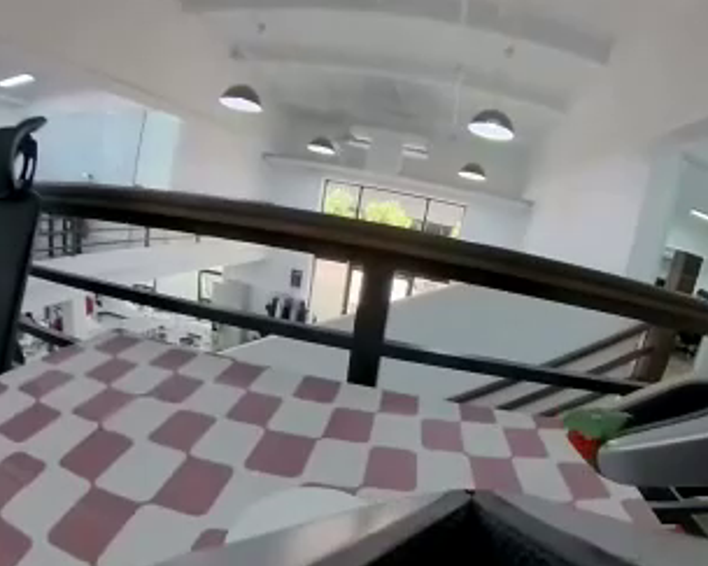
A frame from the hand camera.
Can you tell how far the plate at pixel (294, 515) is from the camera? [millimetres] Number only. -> 310
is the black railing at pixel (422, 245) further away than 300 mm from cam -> yes
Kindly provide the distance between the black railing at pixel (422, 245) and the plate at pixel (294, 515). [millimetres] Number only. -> 464
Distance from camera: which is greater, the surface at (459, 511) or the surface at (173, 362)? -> surface at (173, 362)
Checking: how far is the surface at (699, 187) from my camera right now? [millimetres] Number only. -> 2343
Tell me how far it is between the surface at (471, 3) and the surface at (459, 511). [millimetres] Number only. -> 4487
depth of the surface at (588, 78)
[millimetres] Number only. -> 3379
